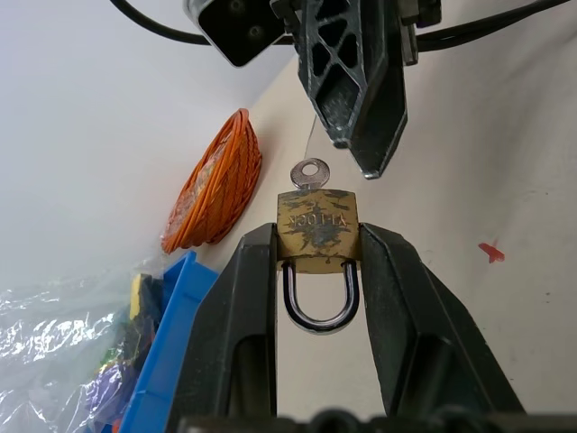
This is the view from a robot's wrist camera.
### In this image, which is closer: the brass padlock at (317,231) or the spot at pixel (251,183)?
The brass padlock at (317,231).

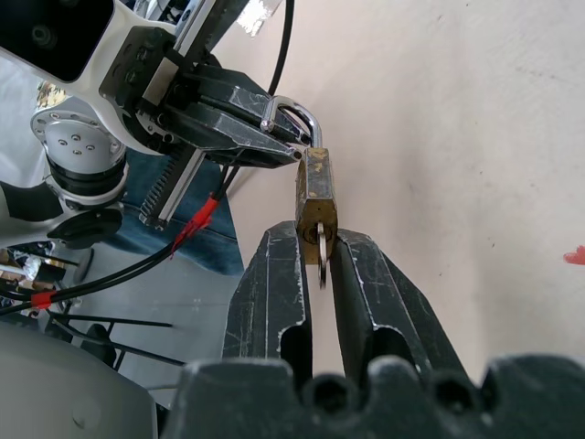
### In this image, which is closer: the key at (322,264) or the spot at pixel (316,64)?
The key at (322,264).

